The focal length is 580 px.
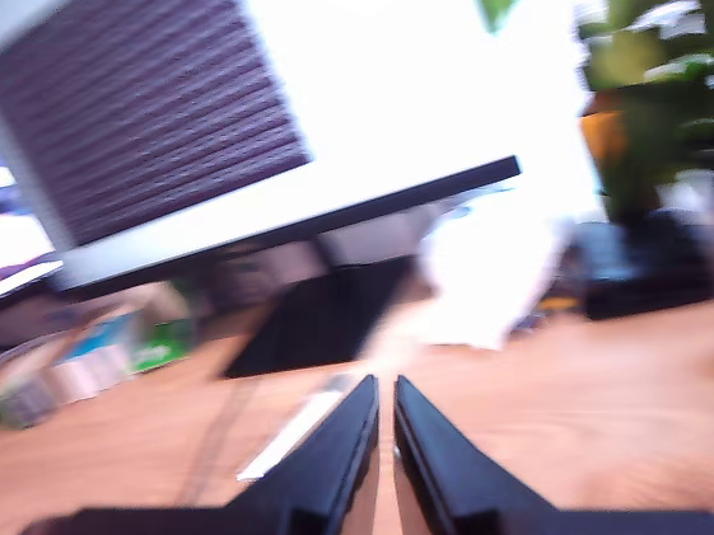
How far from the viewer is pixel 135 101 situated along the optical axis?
52.5cm

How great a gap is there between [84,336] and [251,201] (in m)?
0.402

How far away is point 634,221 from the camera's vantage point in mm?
455

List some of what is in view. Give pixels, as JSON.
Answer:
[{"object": "laser pointer", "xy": [289, 442]}]

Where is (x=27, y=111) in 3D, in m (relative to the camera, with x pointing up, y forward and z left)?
(0.156, 0.591, 0.328)

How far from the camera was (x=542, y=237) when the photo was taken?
443 mm

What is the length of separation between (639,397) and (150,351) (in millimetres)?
577

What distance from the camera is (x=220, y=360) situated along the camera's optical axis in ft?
2.152

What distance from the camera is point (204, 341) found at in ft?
2.407

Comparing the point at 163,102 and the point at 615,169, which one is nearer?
the point at 615,169

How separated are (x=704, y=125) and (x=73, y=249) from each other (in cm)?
62.3

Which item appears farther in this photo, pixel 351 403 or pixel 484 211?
pixel 484 211

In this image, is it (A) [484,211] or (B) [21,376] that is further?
(B) [21,376]

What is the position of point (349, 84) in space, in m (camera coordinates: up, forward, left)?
(0.136, 0.429, 0.006)

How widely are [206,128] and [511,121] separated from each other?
10.28 inches

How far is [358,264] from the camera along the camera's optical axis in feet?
2.281

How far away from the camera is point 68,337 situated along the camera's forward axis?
82.8cm

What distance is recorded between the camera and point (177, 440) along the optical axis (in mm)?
536
